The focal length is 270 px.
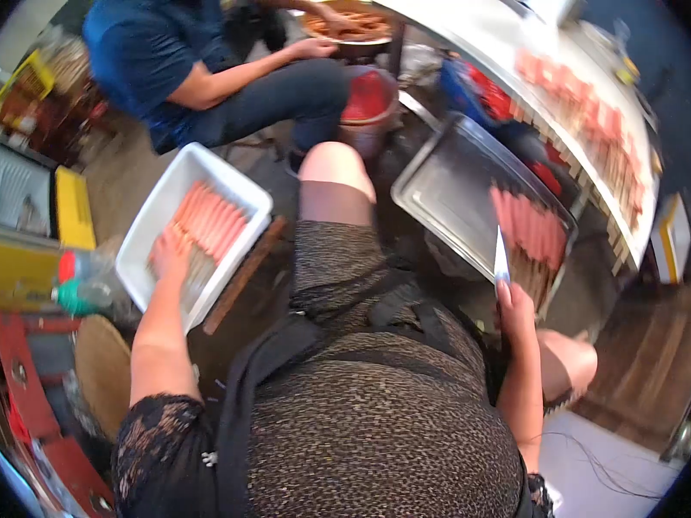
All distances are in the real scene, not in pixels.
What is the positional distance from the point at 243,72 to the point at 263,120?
135mm

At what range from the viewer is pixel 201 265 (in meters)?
0.55

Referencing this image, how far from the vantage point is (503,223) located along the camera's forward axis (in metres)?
0.55

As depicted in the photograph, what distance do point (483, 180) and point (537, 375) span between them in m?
0.47

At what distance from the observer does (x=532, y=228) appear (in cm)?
52.2

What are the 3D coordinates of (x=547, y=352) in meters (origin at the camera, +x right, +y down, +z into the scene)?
(0.365, 0.173, 0.357)

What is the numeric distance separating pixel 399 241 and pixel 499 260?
42.1cm

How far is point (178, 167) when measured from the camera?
47.9cm

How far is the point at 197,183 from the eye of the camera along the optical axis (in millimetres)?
546

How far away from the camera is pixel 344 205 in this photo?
1.412ft

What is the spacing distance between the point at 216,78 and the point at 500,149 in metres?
0.70

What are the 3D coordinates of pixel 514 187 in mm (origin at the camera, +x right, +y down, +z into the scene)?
(437, -179, 567)

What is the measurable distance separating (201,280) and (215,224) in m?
0.13

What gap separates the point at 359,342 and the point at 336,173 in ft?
0.88

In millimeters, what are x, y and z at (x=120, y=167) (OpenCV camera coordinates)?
(-1502, -597, 1212)

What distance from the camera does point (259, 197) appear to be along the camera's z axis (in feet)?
1.54

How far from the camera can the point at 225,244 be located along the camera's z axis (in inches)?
21.23

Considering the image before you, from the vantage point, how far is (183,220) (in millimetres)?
547
